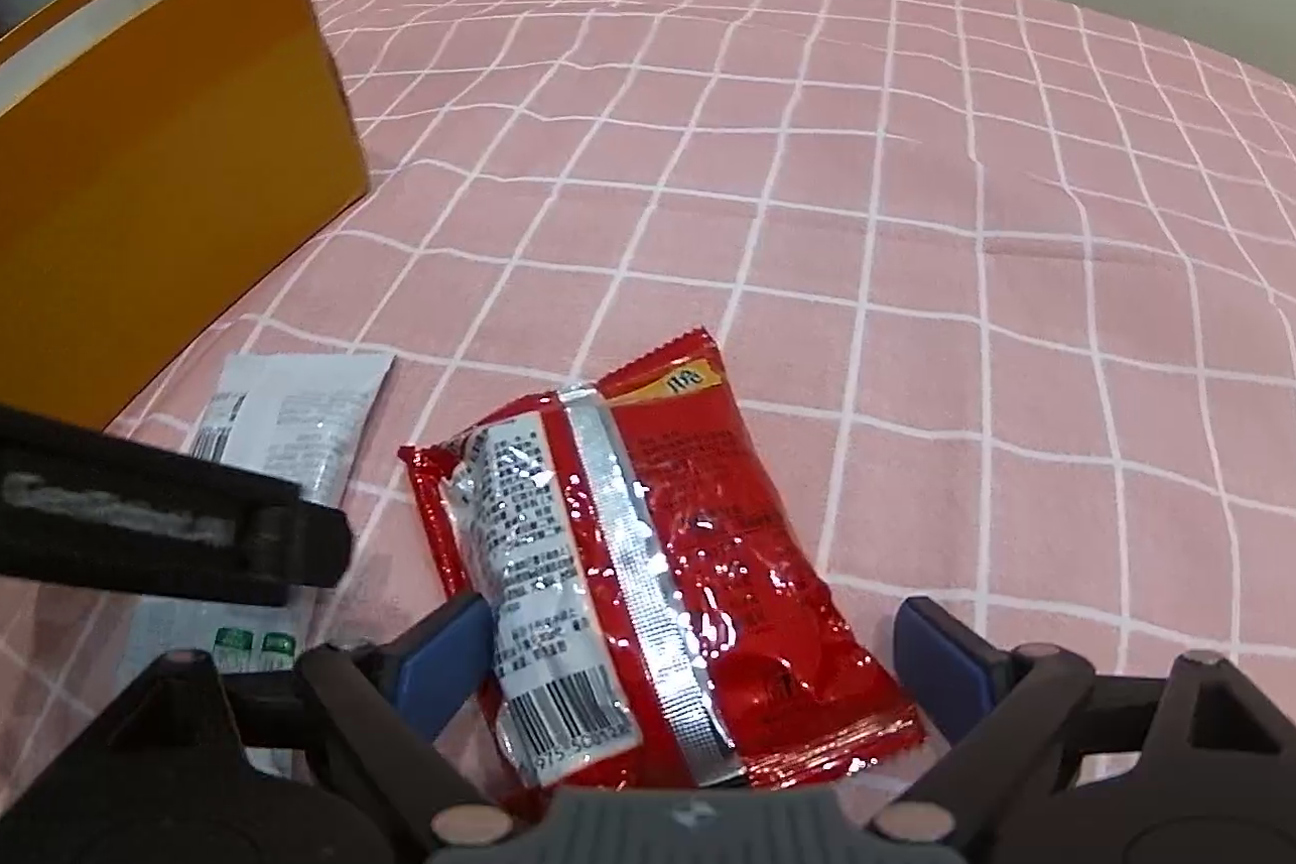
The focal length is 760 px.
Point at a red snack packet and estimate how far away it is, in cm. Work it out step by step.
Location: (669, 638)
Edges: (495, 662), (794, 541)
Size in the image = sqrt((794 - 495)^2 + (662 - 541)^2) = 323 px
Actual size: about 5.8 cm
Distance = focal length * actual size / size in the image = 760 * 5.8 / 323 = 13.6 cm
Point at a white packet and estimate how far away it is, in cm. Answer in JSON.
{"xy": [283, 415], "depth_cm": 19.5}
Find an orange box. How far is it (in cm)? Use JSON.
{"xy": [149, 142], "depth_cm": 18.0}
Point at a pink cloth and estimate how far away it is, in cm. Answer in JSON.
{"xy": [1112, 347], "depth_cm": 20.8}
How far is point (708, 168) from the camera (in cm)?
26.7
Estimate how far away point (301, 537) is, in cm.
10.3
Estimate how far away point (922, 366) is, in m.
0.205
